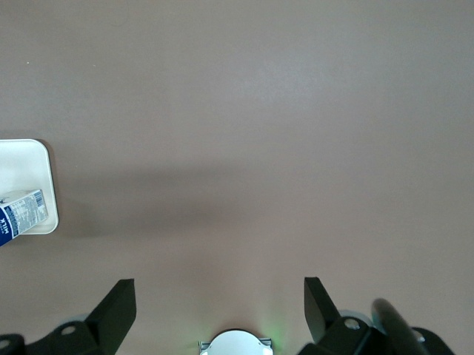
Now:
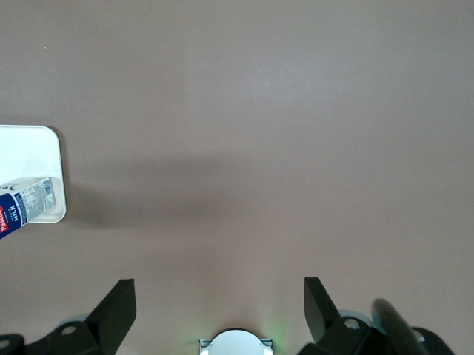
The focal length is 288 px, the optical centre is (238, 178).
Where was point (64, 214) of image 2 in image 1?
[56, 225]
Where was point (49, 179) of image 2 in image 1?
[40, 190]
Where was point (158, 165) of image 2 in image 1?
[146, 170]
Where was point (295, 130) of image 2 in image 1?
[279, 128]
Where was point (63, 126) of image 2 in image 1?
[50, 138]
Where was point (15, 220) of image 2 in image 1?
[6, 232]
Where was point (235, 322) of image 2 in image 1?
[233, 323]
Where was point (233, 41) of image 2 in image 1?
[211, 44]
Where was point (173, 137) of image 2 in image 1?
[159, 143]
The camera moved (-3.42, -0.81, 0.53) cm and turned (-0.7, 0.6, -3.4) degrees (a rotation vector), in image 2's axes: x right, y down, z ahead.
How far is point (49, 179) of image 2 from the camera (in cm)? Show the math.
Same point in image 1: (40, 190)
Lens distortion: small
Without the rotation = (40, 190) rotated by (0.7, -0.6, 3.4) degrees = (35, 175)
Parallax in x = 35 - 49 = -14 px
Pixels from centre = 35 - 238 = -203 px
Depth = (focal length × move right - pixels from centre × move ahead) / parallax = (288 × (-3.42) - (-203) × 0.53) / (-14) = (-984.96 - (-107.59)) / (-14) = -877.37 / (-14) = 62.7 cm
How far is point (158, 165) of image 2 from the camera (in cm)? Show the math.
Same point in image 1: (146, 170)
Lens distortion: small
Without the rotation = (146, 170) rotated by (0.7, -0.6, 3.4) degrees = (143, 161)
Parallax in x = 143 - 158 = -15 px
Pixels from centre = 143 - 238 = -95 px
Depth = (focal length × move right - pixels from centre × move ahead) / parallax = (288 × (-3.42) - (-95) × 0.53) / (-15) = (-984.96 - (-50.35)) / (-15) = -934.61 / (-15) = 62.3 cm
